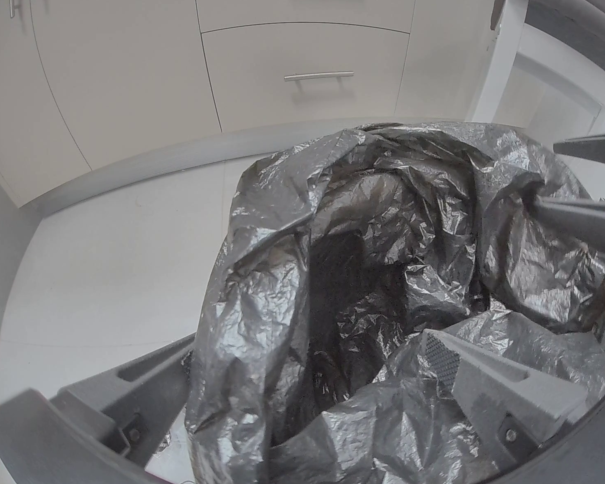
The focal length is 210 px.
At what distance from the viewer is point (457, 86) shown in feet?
1.405

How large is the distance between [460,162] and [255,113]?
0.462m

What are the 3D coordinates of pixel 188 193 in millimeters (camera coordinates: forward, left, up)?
(490, 288, 118)

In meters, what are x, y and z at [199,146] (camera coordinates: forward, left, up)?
(0.498, 0.276, 0.248)

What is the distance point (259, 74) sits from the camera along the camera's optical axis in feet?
1.176

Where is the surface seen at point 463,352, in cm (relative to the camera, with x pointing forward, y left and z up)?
(6.1, -5.9, -4.2)

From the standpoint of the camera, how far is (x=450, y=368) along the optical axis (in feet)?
0.211

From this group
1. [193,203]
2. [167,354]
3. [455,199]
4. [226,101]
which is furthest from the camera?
[193,203]

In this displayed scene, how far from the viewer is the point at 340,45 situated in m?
0.333

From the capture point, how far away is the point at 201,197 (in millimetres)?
478

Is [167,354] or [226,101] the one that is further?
[226,101]

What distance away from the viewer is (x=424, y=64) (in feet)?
1.230

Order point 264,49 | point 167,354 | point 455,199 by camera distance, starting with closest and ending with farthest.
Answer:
point 167,354 → point 455,199 → point 264,49

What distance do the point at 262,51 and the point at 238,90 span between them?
0.317 ft

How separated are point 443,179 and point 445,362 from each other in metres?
0.087

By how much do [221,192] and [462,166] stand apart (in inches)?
19.35

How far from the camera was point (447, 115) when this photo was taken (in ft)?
1.669

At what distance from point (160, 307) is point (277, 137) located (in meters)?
0.483

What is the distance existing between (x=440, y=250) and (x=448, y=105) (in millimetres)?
667

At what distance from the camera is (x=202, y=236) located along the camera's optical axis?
40.9 cm

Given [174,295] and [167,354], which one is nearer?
[167,354]

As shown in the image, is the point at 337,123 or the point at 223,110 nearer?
the point at 223,110

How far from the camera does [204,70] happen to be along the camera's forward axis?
324mm
